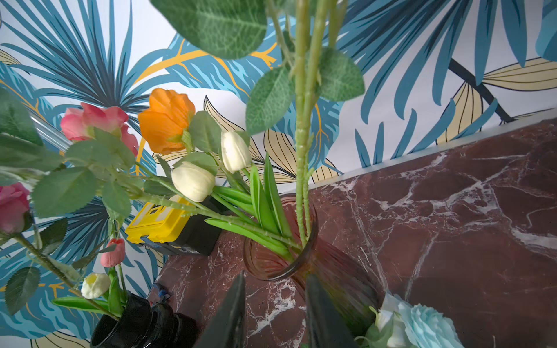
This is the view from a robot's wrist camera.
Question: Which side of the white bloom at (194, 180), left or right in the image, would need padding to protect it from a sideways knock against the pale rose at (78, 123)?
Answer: left

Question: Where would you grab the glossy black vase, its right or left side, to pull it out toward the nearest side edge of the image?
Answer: left

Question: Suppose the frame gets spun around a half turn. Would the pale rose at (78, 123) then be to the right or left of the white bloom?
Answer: right

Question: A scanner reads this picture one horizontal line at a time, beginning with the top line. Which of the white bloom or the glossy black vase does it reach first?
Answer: the white bloom

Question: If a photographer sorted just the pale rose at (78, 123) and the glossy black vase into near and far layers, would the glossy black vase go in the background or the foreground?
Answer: the background

